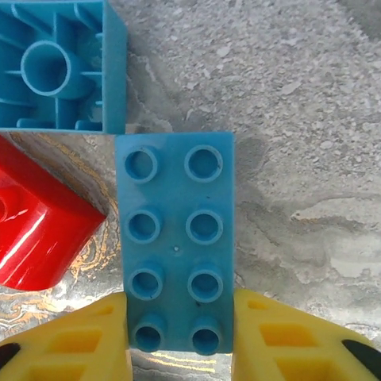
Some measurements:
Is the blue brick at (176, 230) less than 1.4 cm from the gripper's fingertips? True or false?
false

